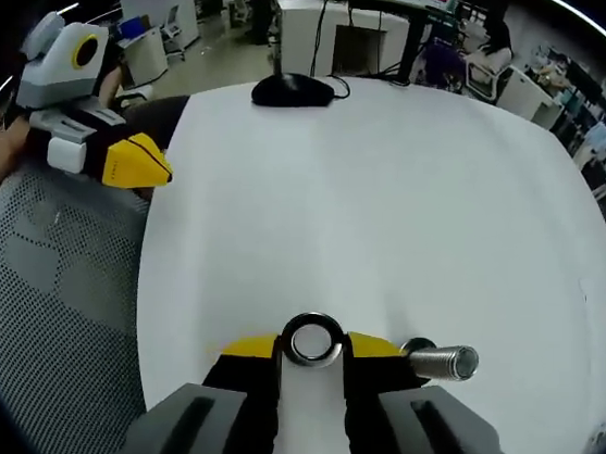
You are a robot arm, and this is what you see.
Query: the depth at the point at 156,209? I need it in inches. No need to be exact.
Result: 8 in
Query: What's the z-distance of the point at 450,126 from the camera? I need it in inches. No need to be exact.
Result: 11 in
Query: Which is farther out, the point at 392,238 or the point at 335,177?
Result: the point at 335,177
Query: The point at 282,247 — depth? I need it in inches. No need to be exact.
Result: 7 in
Query: what is distance between the point at 392,238 and the point at 259,216
I need it in inches. No need to be exact.
Result: 5 in
Query: In this picture, how far from the camera is the point at 259,216? I need it in inches. No need to be exact.
Result: 8 in
Query: Say the depth of the point at 155,300. I need it in inches. No need to be exact.
Result: 6 in
